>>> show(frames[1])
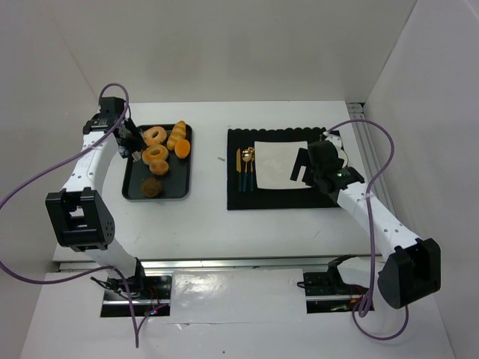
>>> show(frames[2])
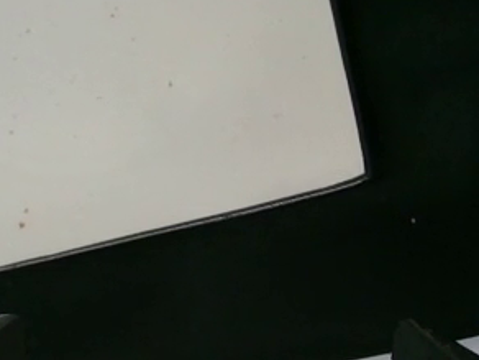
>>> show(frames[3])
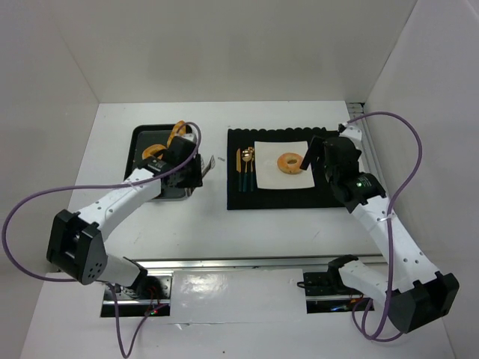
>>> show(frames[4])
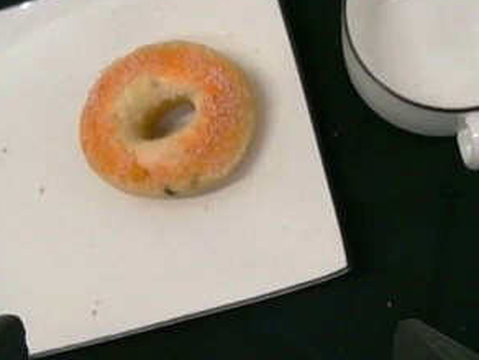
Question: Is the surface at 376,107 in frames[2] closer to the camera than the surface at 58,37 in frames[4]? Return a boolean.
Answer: True

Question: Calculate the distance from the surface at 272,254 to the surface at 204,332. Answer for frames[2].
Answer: 4.5 cm

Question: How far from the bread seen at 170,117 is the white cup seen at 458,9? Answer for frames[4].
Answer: 16.3 cm

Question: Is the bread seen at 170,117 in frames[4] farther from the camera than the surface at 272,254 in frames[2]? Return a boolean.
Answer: True

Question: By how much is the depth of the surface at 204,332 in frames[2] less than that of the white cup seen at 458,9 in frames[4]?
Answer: 7.8 cm

